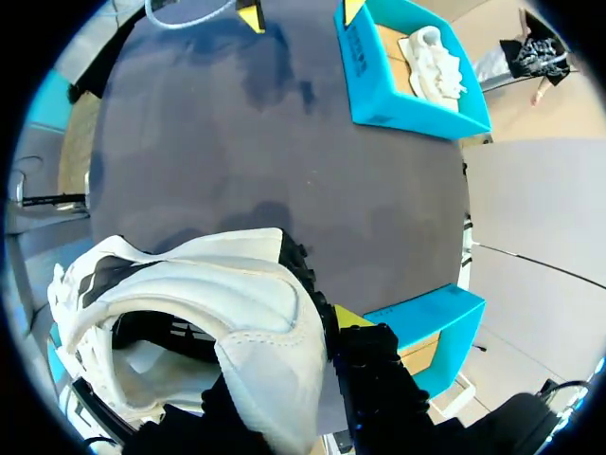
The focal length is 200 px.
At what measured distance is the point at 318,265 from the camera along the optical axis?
14.84 inches

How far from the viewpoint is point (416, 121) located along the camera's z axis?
30.8cm

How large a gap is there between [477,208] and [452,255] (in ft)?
4.055

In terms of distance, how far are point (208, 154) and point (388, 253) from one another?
0.408m

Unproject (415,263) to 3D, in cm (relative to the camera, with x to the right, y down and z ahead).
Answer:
(23.4, 7.3, 42.9)

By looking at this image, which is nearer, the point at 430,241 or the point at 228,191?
the point at 228,191

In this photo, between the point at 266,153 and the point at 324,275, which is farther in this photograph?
the point at 324,275

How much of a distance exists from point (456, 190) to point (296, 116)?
437 millimetres

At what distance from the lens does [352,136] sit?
13.77 inches

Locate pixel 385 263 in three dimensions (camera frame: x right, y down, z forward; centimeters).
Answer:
(14.9, 6.6, 41.0)

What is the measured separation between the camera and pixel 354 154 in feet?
1.170

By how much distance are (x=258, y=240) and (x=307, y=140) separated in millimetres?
272

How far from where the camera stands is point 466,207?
4.441 ft

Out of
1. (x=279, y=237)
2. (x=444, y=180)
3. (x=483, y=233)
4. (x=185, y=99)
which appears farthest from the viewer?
(x=483, y=233)

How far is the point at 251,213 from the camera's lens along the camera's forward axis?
33.5cm

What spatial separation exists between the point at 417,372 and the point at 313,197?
27.13 inches

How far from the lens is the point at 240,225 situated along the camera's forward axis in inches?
13.12

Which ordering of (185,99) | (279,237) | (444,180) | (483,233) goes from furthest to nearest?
(483,233), (444,180), (185,99), (279,237)

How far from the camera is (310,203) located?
35.4 cm

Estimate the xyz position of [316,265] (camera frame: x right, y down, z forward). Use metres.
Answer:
(0.000, 0.062, 0.376)

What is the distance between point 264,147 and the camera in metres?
0.320

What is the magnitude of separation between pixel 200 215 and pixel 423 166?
0.478 meters

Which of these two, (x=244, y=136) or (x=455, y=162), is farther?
(x=455, y=162)
